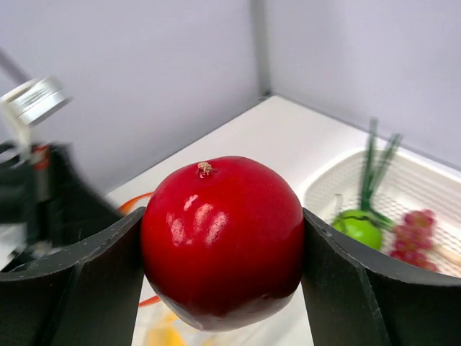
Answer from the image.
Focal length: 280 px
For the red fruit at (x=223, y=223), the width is 6 centimetres.
